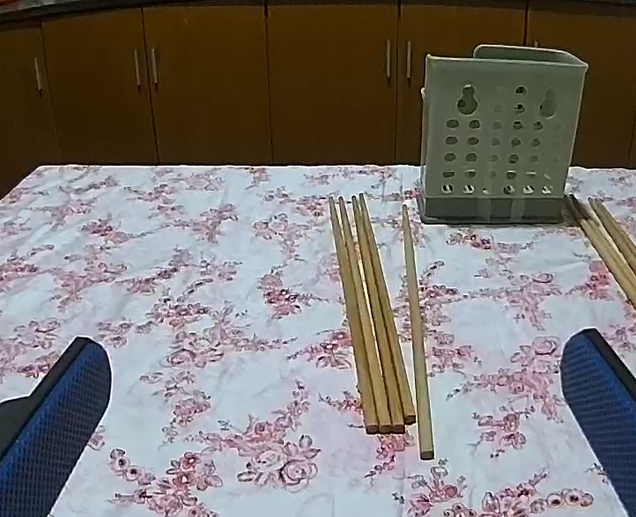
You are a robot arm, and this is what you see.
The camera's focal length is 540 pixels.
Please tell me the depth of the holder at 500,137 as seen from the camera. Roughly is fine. 41 cm
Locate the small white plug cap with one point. not visible
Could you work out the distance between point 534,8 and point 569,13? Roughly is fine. 11 cm
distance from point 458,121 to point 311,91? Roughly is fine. 119 cm
